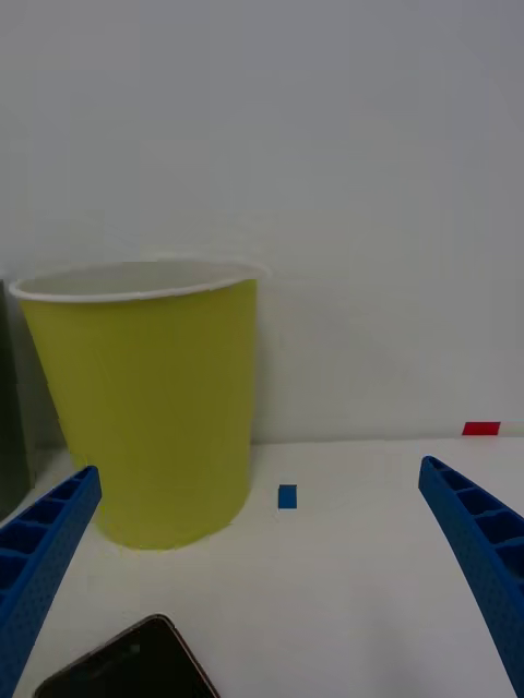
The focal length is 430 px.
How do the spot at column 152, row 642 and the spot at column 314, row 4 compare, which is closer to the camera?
the spot at column 152, row 642
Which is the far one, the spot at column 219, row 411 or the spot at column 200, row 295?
the spot at column 219, row 411
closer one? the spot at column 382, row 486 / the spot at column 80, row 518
the spot at column 80, row 518
